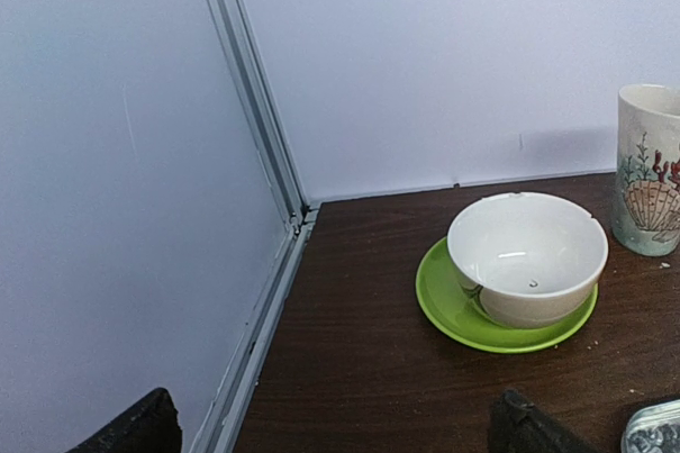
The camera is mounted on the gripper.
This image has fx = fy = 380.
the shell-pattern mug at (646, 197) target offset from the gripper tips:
26.3 centimetres to the right / 0.6 centimetres up / 16.5 centimetres forward.
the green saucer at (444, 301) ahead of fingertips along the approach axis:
17.0 centimetres.
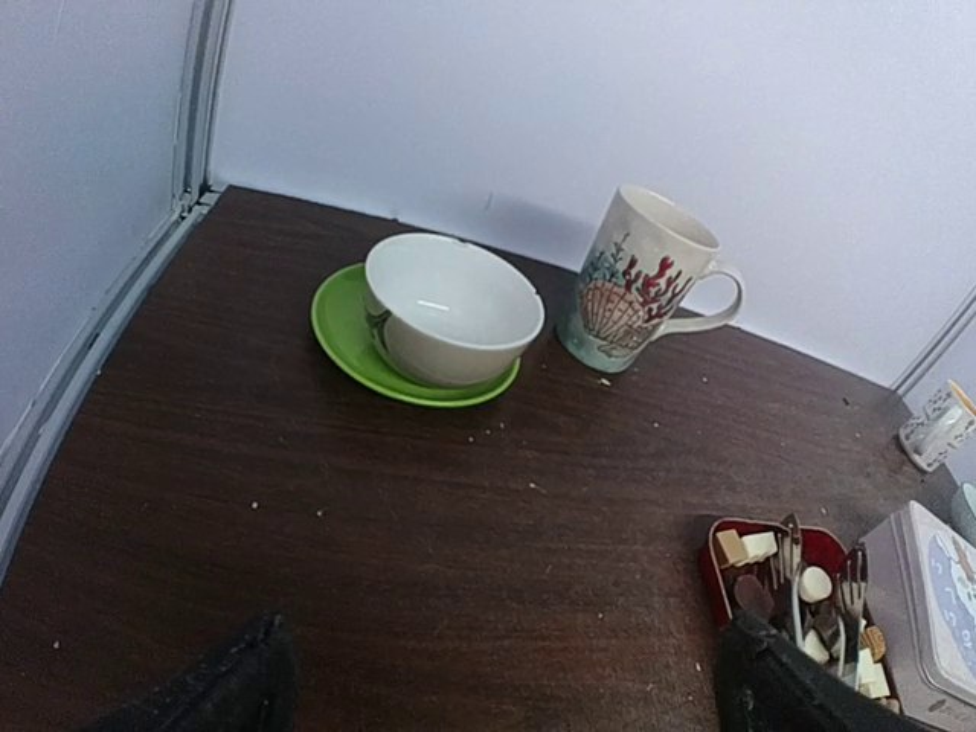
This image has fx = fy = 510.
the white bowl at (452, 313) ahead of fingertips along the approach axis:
28.7 centimetres.
